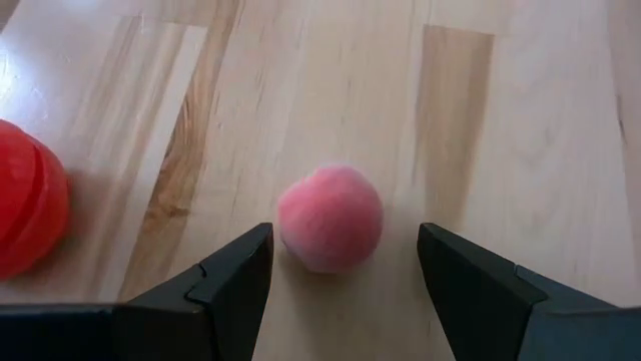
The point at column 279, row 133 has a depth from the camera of 143 mm.
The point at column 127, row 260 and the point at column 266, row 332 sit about 60 mm from each other.
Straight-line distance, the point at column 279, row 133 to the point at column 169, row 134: 48 mm.
